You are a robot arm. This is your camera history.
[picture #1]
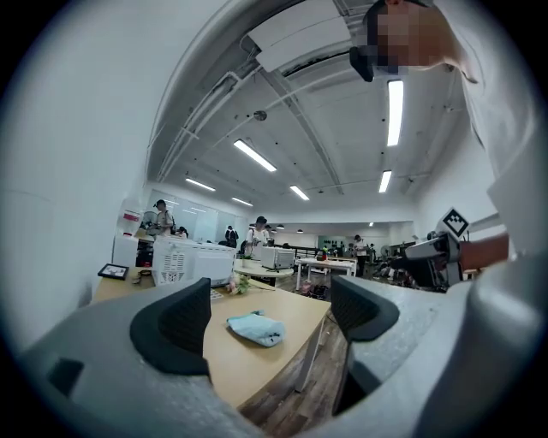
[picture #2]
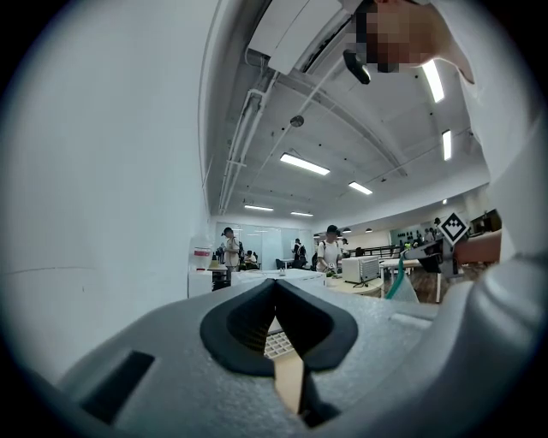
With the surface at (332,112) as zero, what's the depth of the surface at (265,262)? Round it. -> 3.5 meters
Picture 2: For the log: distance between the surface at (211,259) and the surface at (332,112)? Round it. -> 3.1 meters
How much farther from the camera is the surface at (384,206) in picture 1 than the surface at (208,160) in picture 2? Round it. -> 2.1 meters
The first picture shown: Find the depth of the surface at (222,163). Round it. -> 4.5 meters
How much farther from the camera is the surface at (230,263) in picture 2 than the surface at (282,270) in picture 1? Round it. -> 1.4 meters
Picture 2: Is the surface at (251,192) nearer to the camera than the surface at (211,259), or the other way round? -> the surface at (211,259)
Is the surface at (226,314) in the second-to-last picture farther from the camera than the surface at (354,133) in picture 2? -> no
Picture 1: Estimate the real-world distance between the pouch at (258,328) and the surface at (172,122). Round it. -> 3.9 meters
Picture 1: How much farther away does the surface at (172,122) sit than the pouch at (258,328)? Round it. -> 1.8 meters
